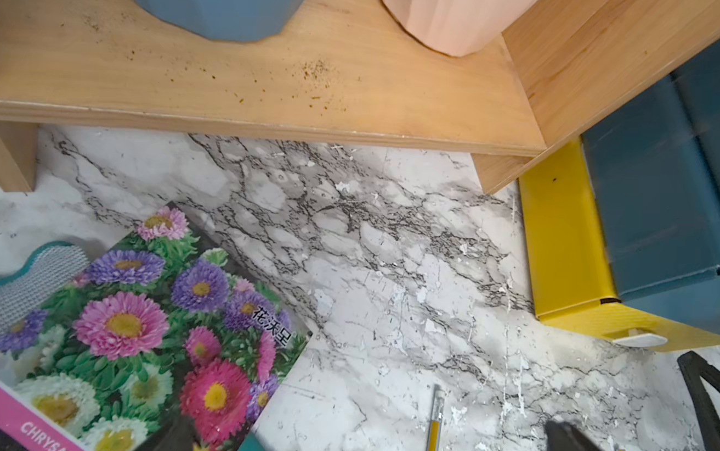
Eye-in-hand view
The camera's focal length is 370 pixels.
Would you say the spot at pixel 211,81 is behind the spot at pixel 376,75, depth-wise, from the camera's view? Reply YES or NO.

NO

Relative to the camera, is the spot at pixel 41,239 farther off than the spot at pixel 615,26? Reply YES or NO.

NO

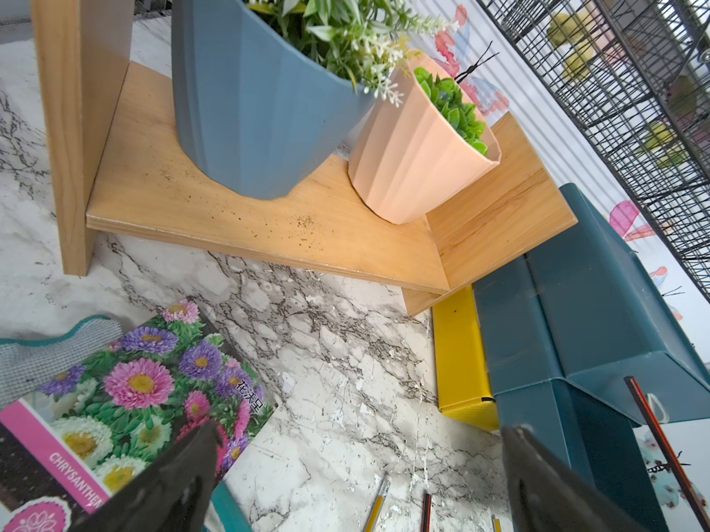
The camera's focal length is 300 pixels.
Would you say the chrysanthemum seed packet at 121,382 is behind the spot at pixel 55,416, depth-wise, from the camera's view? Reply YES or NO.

YES

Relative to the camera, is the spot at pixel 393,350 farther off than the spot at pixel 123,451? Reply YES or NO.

YES

